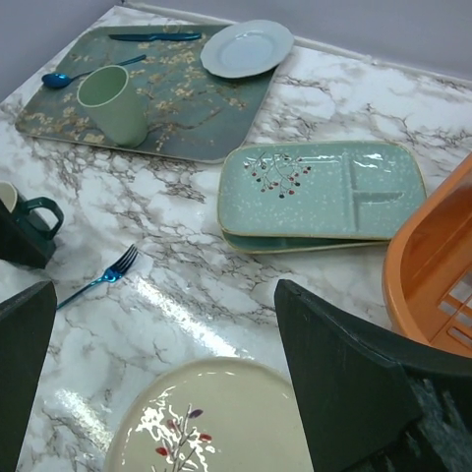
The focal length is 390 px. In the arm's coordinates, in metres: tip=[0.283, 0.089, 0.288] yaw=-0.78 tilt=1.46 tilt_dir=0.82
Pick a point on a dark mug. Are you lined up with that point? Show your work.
Dark mug: at (21, 206)
Where the gripper would land if lowered vertically: (241, 402)
Error right in the image: about -0.234 m
Error up in the image: about 0.223 m
Image right, in the arm's axes = (cos(yaw), sin(yaw)) = (cos(-0.78), sin(-0.78)) = (0.711, -0.703)
Image up, in the arm's axes = (-sin(yaw), cos(yaw)) = (0.703, 0.711)
Move = error right * image right + error up * image up = -0.234 * (0.711, -0.703) + 0.223 * (0.703, 0.711) = (-0.010, 0.323) m
Goal = tip + move = (0.283, 0.089) + (-0.010, 0.323) = (0.273, 0.412) m
Length of the move = sqrt((-0.010)^2 + 0.323^2) = 0.323 m
Lined up (within 0.02 m)? 0.323 >= 0.02, so no
